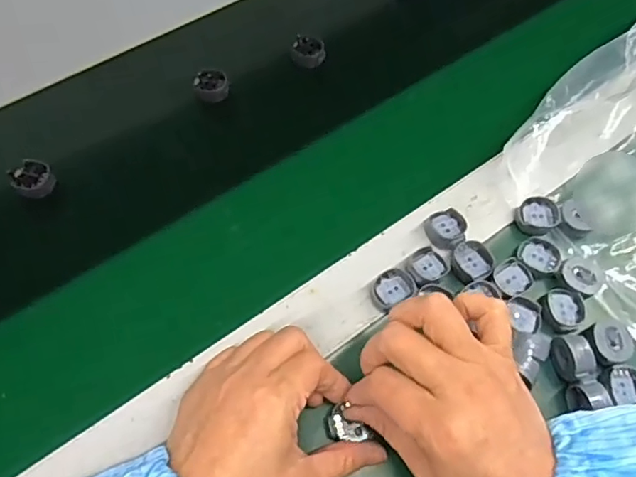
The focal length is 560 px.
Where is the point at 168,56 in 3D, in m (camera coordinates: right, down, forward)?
(-0.181, -0.221, 0.670)

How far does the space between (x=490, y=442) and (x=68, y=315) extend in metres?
0.285

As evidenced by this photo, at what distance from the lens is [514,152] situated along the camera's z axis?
1.399 feet

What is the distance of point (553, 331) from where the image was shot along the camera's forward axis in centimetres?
37.5

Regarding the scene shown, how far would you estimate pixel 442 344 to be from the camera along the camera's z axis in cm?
29.7

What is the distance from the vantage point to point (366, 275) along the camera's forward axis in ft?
1.266

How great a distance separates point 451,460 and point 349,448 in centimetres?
7.3

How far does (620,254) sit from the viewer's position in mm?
406

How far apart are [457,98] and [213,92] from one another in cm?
22.1

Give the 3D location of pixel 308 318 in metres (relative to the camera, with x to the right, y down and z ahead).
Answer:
(-0.006, 0.052, 0.373)

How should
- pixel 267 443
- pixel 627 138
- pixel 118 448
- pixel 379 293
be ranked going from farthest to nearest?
pixel 627 138 > pixel 379 293 > pixel 118 448 > pixel 267 443

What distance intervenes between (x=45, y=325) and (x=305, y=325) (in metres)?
0.181

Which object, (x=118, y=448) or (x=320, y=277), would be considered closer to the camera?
(x=118, y=448)

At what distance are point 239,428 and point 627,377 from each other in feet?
0.831

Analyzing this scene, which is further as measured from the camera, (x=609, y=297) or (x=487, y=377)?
(x=609, y=297)

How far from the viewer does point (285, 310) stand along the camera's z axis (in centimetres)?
37.5

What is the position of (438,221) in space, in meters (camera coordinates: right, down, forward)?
(0.086, -0.013, 0.401)

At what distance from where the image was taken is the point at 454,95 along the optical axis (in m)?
0.508

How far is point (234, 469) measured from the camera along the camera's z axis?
27.3 centimetres

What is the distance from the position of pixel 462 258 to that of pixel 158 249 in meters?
0.215

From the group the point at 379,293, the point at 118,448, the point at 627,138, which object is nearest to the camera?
the point at 118,448

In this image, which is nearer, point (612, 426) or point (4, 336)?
point (612, 426)

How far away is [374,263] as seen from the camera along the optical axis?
39.2 centimetres
